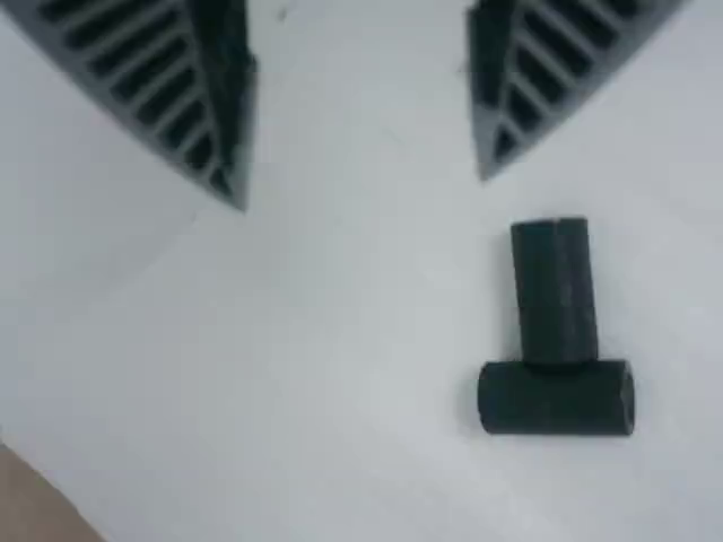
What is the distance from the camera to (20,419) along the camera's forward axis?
0.771 feet

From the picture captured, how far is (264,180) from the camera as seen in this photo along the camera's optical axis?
27.1 cm

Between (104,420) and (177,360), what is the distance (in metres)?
0.042

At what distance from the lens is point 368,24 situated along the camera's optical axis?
294mm

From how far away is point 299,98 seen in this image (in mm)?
282

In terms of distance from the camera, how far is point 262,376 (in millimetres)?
256

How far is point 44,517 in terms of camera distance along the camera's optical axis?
0.230m

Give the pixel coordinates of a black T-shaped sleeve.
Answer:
[554,340]

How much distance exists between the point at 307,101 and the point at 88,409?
7.49 inches

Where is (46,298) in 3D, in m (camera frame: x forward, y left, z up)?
(0.244, 0.146, -0.017)

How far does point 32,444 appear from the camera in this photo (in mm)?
234

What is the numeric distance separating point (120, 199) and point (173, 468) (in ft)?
0.436

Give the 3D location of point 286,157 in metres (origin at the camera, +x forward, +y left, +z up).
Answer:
(0.275, 0.037, 0.057)

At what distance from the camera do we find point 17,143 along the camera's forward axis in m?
0.252

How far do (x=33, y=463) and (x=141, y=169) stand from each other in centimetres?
14.6
